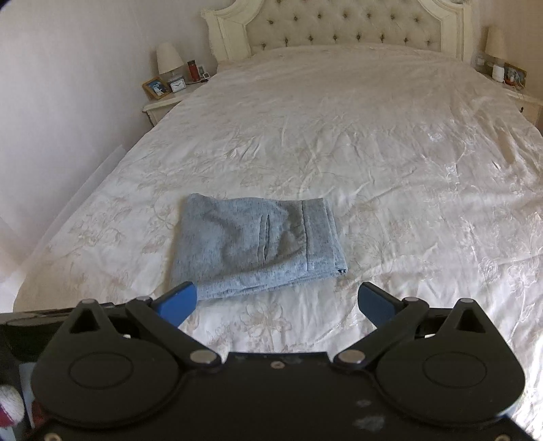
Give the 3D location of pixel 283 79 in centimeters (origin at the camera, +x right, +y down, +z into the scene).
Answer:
(2.8, -71.1, 105.1)

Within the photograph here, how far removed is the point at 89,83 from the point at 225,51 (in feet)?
3.130

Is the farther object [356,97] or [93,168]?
[93,168]

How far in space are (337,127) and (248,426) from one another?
0.746 m

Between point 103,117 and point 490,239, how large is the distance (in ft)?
5.972

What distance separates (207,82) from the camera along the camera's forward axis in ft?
4.194

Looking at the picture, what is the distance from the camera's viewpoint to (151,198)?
625 mm

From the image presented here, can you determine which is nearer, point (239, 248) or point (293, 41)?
point (239, 248)

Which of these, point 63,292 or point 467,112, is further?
point 467,112

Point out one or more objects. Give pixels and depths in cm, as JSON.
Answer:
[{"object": "lamp", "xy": [168, 58], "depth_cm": 138.1}, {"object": "tufted headboard", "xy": [339, 26], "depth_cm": 118.3}, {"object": "wide bed", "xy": [373, 169], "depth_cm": 53.8}]

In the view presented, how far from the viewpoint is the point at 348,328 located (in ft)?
1.093

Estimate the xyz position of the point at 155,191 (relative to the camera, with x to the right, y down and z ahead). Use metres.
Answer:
(-0.340, -0.106, 0.645)

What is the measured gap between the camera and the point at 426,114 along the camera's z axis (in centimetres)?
63.7

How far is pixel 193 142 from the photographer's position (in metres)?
0.809

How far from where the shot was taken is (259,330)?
36.1cm

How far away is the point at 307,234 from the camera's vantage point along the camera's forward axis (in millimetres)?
450

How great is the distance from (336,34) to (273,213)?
57.41 inches

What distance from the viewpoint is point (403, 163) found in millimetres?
531
